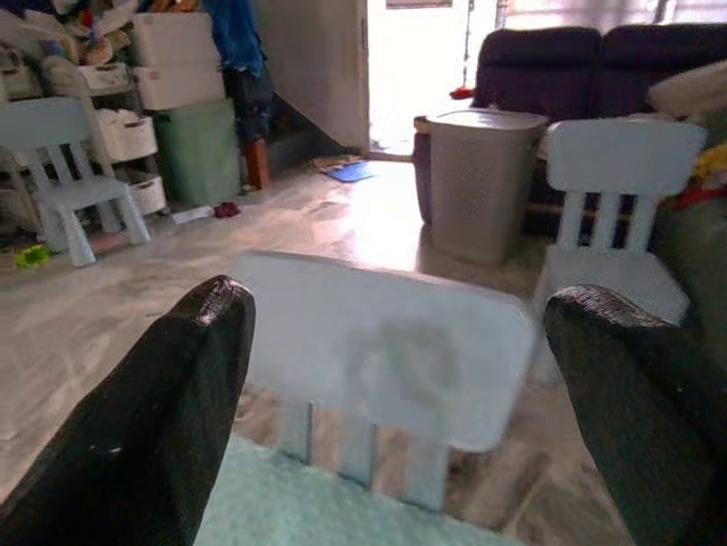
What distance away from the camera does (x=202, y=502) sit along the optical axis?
0.075 metres

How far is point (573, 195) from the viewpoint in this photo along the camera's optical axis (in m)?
1.280

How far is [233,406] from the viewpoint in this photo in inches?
3.52

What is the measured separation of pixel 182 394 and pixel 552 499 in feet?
3.596

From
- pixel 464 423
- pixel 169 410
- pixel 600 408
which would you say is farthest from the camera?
pixel 464 423

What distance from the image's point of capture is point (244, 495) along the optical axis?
1.853 feet

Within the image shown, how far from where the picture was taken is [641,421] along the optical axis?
7.1 centimetres

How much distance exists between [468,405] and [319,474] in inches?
8.65

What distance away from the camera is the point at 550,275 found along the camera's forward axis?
4.065 ft

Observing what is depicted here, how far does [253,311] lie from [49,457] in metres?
0.056

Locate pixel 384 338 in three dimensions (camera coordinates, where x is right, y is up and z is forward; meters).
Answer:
(0.023, -0.079, 0.528)

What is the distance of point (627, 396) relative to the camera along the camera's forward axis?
0.074 metres

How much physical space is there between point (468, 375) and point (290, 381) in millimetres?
232

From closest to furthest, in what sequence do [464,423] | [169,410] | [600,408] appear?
[169,410]
[600,408]
[464,423]

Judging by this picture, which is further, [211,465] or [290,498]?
[290,498]

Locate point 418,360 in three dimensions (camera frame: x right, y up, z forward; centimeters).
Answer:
(6.1, -10.1, 51.8)

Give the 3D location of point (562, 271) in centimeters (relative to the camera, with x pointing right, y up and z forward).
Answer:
(52.7, -0.5, 122.9)

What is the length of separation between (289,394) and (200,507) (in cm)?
54.9

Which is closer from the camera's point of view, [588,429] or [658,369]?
[658,369]

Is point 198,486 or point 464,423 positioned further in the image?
point 464,423

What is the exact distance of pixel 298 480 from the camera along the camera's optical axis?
0.578 meters

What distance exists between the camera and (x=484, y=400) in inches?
19.65
